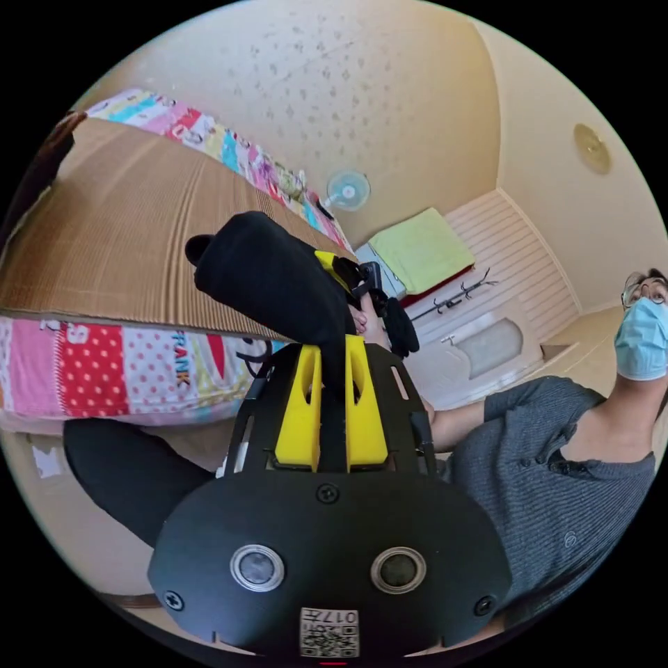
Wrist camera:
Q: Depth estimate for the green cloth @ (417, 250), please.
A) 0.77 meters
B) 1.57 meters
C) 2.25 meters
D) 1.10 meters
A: C
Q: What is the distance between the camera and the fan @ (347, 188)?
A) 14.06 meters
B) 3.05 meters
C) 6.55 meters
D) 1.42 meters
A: D
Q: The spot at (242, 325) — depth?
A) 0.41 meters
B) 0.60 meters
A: A
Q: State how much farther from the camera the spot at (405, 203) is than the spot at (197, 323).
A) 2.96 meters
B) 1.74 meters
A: B
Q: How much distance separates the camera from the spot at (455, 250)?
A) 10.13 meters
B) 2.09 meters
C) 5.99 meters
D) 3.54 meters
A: B
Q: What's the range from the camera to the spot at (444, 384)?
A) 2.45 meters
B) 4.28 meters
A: A
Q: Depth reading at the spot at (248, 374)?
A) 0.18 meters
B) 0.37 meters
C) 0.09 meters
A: B
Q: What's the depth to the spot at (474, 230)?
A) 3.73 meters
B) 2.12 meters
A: B
